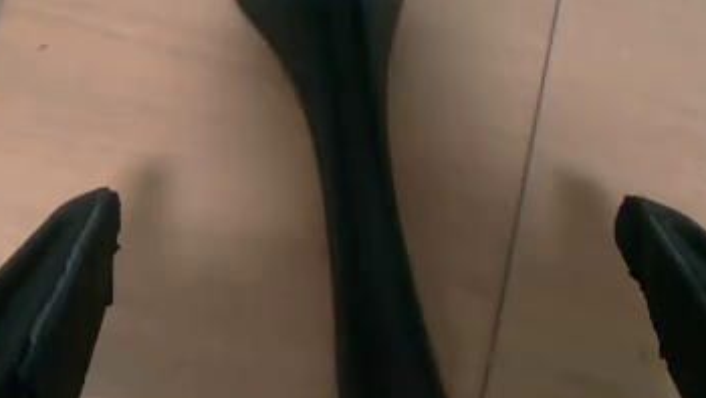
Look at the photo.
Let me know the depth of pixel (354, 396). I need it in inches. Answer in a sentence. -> The distance between the lens and pixel (354, 396) is 5.6 in.
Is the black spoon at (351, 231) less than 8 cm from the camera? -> Nope.
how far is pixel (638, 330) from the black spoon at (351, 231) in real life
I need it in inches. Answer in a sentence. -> The distance from the black spoon at (351, 231) to pixel (638, 330) is 3.0 in.
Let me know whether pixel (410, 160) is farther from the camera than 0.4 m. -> Nope.
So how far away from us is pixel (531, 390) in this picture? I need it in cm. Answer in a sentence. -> Pixel (531, 390) has a depth from the camera of 15.8 cm.
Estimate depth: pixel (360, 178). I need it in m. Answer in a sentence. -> Pixel (360, 178) lies at roughly 0.158 m from the camera.
